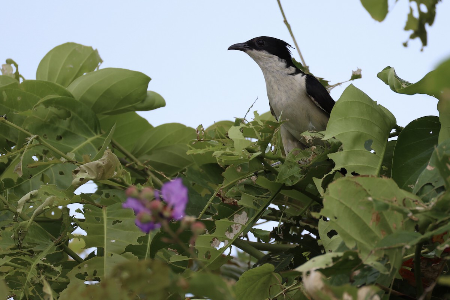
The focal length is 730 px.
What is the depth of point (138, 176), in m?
0.948
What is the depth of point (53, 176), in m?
0.872
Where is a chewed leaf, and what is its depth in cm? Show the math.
Position in the image: (359, 132)
Edge pixels: (352, 84), (362, 173)
Apparent size = √((362 - 352)² + (173 - 84)²) = 90 px
Actual size ≈ 8.8 cm
Depth = focal length · actual size / apparent size = 730 · 8.8 / 90 = 71.4 cm
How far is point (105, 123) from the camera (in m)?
0.996
